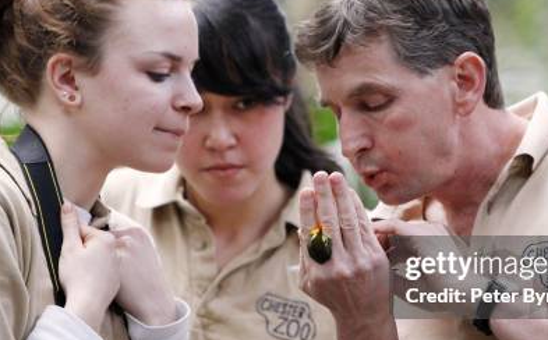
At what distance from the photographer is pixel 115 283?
5426 mm

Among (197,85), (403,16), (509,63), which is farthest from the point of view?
(509,63)

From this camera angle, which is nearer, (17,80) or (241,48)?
(17,80)

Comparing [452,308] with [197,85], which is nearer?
[452,308]

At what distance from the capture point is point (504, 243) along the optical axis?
5.81 meters

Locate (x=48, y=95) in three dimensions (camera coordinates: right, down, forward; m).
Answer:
(-0.49, -0.16, 5.70)

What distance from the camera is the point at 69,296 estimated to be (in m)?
5.25

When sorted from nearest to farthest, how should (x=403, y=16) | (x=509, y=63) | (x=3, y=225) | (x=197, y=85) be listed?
1. (x=3, y=225)
2. (x=403, y=16)
3. (x=197, y=85)
4. (x=509, y=63)

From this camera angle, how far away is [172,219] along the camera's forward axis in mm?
7586

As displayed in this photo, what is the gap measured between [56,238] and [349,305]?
658 mm

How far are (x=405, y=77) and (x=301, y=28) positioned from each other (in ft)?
1.25

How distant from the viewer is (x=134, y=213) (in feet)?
25.0

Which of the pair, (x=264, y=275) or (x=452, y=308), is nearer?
(x=452, y=308)

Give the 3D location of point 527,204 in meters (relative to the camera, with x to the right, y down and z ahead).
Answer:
(0.57, 0.08, 5.82)

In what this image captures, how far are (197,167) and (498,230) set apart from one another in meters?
1.61

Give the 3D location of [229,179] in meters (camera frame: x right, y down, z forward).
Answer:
(-0.12, 0.03, 7.29)

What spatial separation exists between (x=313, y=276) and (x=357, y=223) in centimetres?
15

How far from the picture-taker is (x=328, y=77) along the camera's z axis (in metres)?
6.02

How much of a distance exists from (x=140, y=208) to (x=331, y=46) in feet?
5.83

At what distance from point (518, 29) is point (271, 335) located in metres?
7.91

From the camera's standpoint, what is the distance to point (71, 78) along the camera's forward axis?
18.7 feet

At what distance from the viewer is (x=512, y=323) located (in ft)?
17.4

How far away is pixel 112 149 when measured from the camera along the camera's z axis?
5694 millimetres
